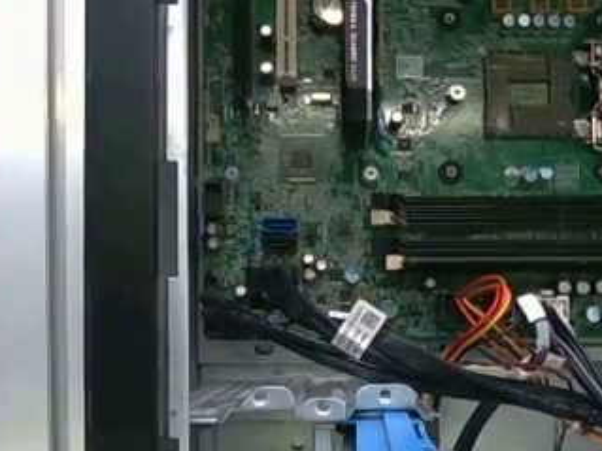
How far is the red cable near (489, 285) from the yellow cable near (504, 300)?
1.9 cm.
